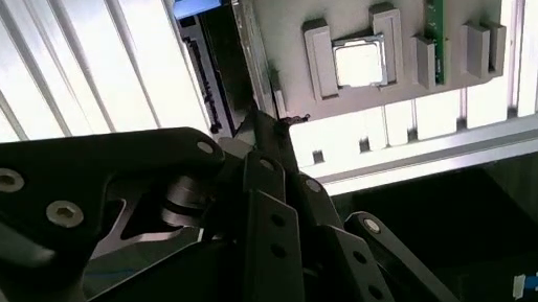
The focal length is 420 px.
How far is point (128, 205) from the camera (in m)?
0.10
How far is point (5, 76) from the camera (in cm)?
32.4
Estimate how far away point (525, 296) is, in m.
1.04
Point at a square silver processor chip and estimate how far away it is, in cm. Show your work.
Pixel: (358, 56)
Opposite edges: (335, 64), (384, 59)
Span in pixels = sqrt((384 - 335)^2 + (64 - 59)^2) = 49 px
Physical span: about 3.4 cm
Distance from the camera = focal length * physical span / span in pixels = 420 * 3.4 / 49 = 29.1 cm
